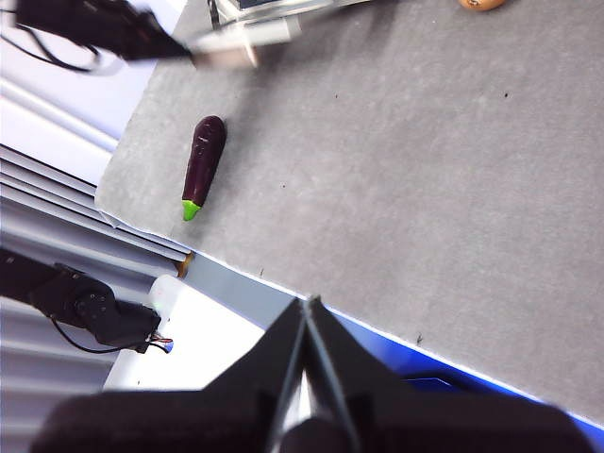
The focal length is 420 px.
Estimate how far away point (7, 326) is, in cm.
139.7
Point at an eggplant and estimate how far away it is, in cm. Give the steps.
Location: (210, 131)
Edges: (193, 216), (213, 116)
Size in the image = sqrt((213 - 193)^2 + (216 - 116)^2) = 102 px
Actual size ≈ 16.0 cm
Distance = focal length * actual size / size in the image = 420 * 16.0 / 102 = 65.9 cm
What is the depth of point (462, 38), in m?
0.472
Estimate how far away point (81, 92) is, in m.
1.431
